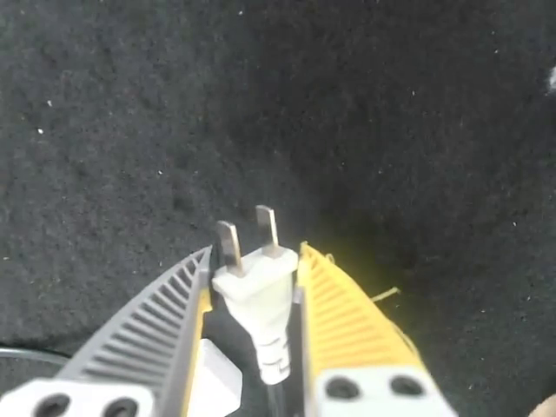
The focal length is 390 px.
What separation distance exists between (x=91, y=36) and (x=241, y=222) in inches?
3.41

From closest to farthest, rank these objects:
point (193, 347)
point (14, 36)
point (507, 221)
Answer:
1. point (193, 347)
2. point (14, 36)
3. point (507, 221)

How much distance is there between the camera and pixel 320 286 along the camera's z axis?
11.0cm

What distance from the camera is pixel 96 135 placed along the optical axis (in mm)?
149

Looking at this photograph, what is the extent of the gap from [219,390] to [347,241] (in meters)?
0.083

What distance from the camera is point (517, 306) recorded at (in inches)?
7.14

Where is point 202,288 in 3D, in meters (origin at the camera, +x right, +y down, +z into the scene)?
(-0.018, 0.024, 0.108)

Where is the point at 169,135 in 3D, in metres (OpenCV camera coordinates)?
(-0.037, -0.025, 0.150)

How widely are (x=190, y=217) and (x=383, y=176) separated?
8.0 centimetres

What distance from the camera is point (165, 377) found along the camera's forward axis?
0.251 ft

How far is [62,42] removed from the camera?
138 mm

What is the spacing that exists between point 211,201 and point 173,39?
6.1 centimetres

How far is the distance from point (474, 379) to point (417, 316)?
0.049m

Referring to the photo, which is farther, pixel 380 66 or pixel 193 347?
pixel 380 66

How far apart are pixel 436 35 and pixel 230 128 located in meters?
0.082

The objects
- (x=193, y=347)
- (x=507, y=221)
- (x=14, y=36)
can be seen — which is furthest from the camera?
(x=507, y=221)

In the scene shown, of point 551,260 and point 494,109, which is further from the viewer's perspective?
point 551,260

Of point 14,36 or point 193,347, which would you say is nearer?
point 193,347

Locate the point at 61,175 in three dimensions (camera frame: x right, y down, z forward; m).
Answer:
(-0.079, -0.010, 0.153)

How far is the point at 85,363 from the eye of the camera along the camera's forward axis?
7.9cm

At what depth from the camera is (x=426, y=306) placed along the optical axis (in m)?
0.179

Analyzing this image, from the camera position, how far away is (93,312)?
17.2 centimetres

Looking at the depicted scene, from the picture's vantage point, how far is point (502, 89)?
0.150 metres
